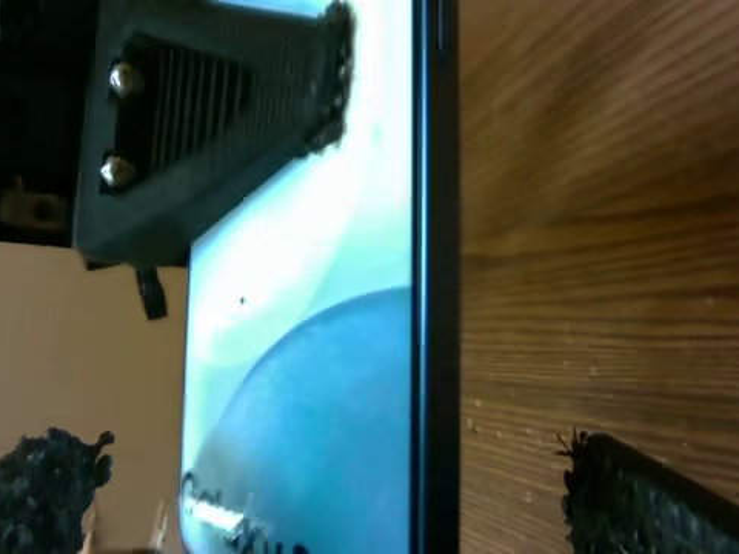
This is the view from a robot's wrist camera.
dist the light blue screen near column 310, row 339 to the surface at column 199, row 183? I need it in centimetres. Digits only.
4.0
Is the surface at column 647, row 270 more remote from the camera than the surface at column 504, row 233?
nope
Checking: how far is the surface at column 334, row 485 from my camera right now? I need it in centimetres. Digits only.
7.2
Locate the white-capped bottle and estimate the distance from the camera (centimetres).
can't see any white-capped bottle
